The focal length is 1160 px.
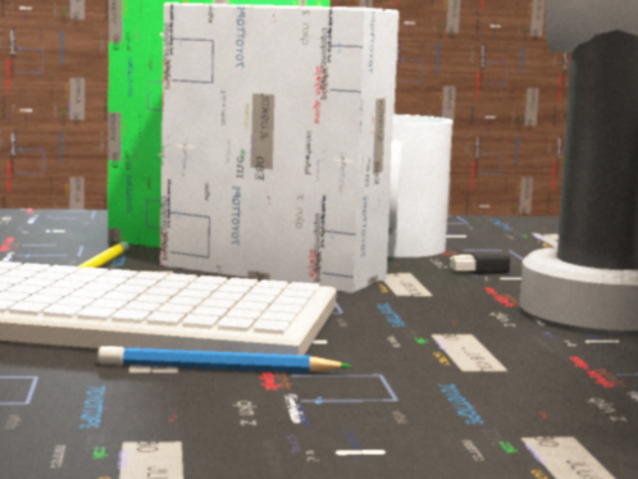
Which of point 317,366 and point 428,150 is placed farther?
point 428,150

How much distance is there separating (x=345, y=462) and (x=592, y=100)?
0.31 meters

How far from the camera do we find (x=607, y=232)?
0.69m

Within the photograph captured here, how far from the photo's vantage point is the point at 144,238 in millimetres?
893

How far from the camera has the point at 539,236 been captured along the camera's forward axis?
39.52 inches

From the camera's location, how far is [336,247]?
0.76 metres

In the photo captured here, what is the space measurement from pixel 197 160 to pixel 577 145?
0.852ft

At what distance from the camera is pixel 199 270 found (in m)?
0.81

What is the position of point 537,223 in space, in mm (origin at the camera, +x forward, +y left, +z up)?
(1072, -201, 15)

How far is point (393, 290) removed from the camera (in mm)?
775

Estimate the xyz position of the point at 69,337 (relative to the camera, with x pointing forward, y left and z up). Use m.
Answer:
(0.607, 0.130, -0.051)

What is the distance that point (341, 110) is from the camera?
744 millimetres

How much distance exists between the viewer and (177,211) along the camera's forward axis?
2.662 feet

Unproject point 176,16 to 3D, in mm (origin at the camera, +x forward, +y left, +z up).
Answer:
(789, 97, 152)

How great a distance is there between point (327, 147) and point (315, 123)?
0.058 feet

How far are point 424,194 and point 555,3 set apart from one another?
0.25 metres

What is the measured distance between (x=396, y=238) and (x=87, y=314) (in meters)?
0.33

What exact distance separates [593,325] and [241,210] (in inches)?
9.83

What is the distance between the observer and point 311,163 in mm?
759
